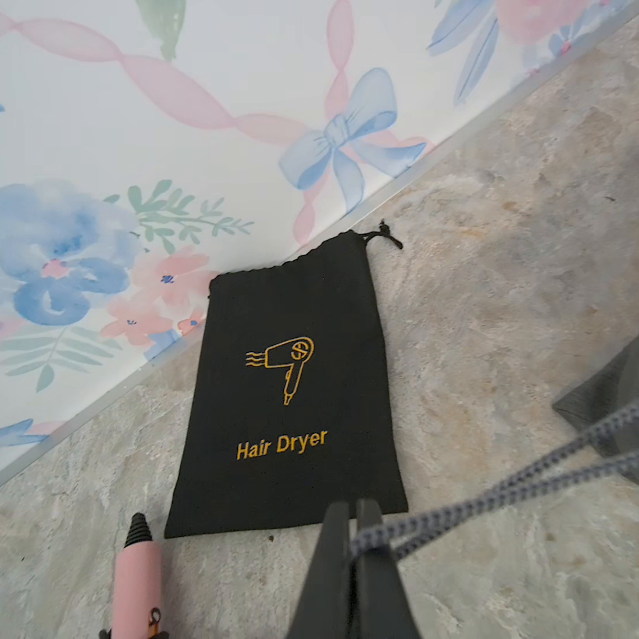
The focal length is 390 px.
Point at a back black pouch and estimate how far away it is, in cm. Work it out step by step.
Location: (288, 439)
Endpoints: (272, 267), (286, 526)
Span in pixels = √((286 − 272)² + (526 − 267)²) = 259 px
Physical span ≈ 23.6 cm
Depth = focal length × physical span ÷ span in pixels = 390 × 23.6 ÷ 259 = 35.5 cm
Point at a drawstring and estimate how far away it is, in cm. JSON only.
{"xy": [385, 228], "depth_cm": 41.3}
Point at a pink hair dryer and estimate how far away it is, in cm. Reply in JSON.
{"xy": [136, 584], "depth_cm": 29.5}
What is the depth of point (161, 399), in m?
0.426
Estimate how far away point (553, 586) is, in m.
0.232
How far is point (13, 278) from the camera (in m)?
0.366
